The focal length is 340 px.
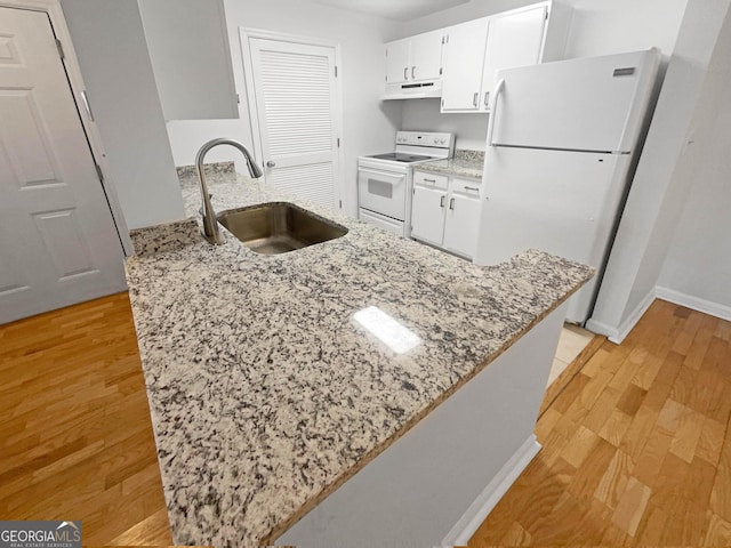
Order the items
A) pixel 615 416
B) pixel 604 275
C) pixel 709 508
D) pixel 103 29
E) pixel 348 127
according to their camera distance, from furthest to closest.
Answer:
pixel 348 127 > pixel 604 275 > pixel 615 416 > pixel 709 508 > pixel 103 29

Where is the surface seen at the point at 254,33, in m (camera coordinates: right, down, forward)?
(-0.92, -1.99, 2.77)

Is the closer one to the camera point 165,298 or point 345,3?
point 165,298

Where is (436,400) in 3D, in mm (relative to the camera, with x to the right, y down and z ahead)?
(125, 221, 588)

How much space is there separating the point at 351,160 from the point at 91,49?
3054 millimetres

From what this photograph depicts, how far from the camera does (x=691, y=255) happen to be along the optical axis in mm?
2436

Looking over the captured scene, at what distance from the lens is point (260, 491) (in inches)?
17.2

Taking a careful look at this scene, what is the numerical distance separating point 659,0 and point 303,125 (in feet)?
9.01

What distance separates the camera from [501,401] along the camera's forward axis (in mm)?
1001

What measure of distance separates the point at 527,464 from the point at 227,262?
141 centimetres

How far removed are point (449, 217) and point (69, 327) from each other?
3.07 meters

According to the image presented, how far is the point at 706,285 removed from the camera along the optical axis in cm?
241

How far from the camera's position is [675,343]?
2113 millimetres

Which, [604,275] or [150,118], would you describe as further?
[604,275]

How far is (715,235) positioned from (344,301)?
2.88m

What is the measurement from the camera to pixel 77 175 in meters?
2.31

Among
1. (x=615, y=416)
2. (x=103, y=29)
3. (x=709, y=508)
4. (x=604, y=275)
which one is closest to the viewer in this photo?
(x=103, y=29)

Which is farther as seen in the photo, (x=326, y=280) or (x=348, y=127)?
(x=348, y=127)

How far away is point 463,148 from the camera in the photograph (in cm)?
346

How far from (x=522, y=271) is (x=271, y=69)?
2945 millimetres

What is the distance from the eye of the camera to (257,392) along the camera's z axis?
59 cm

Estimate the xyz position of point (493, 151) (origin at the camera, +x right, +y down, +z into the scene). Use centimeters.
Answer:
(88, -84, 229)

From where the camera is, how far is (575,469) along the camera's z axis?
1.38 m
